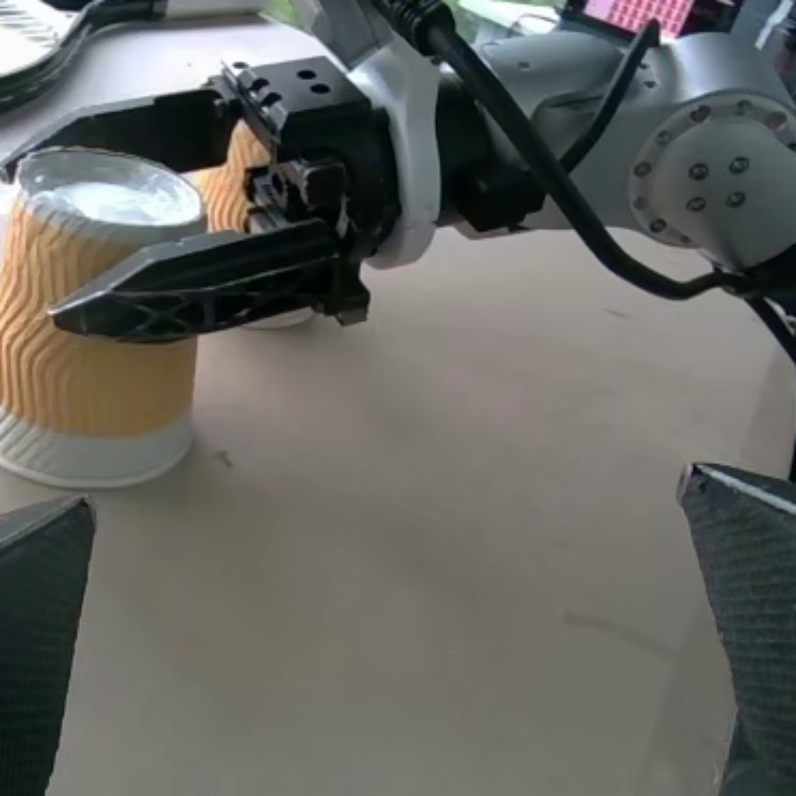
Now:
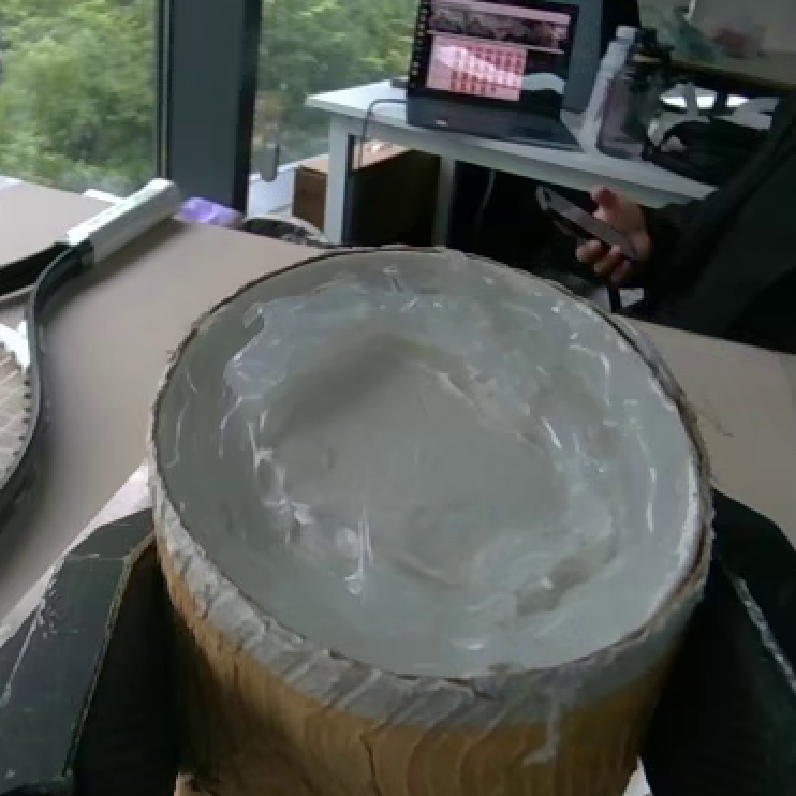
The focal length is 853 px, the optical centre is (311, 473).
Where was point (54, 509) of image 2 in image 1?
[32, 115]
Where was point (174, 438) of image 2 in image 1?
moved
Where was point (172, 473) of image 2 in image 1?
moved
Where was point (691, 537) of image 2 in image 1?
moved
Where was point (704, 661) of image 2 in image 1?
on the gripper
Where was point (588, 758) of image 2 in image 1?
on the gripper
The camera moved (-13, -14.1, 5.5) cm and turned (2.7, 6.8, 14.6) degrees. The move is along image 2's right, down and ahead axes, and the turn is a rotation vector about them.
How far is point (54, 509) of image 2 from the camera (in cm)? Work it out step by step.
In image 1: (32, 115)
Lens distortion: small
With the camera's turn undone = (32, 115) rotated by (-2.7, -6.8, -14.6) degrees = (-159, 241)
Shift in y = 241 - 509 = -268 px
Pixels from centre = 241 - 473 = -232 px
Depth = (focal length · move down - pixels from centre · move ahead) / shift = (853 · (-14.1) - (-232) · 5.5) / (-268) = (-12027.3 - (-1276)) / (-268) = -10751.3 / (-268) = 40.1 cm
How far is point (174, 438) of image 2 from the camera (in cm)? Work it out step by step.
In image 1: it moved, so can't triangulate
Estimated depth ≈ 7.6 cm
